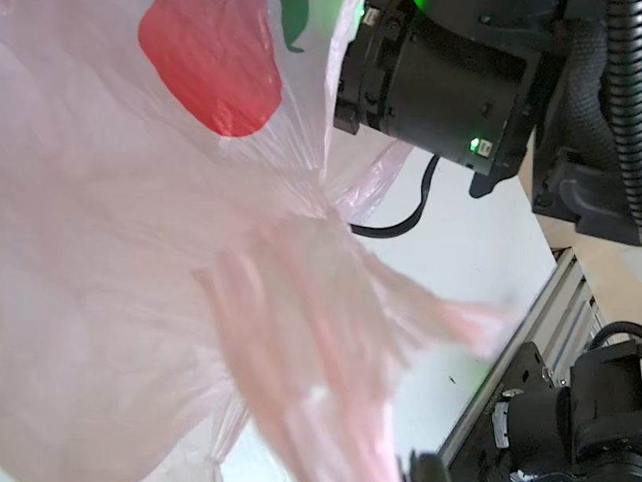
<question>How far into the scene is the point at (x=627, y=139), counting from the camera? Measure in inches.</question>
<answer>5.3</answer>
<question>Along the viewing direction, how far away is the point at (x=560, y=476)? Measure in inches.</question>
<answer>16.1</answer>
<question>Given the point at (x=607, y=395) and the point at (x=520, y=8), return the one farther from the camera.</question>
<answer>point at (x=607, y=395)</answer>
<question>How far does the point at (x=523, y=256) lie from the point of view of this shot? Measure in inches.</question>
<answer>22.5</answer>
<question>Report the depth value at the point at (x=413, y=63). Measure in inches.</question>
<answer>7.1</answer>
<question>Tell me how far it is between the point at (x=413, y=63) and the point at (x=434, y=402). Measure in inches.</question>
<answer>11.9</answer>
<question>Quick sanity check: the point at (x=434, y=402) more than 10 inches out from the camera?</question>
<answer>yes</answer>
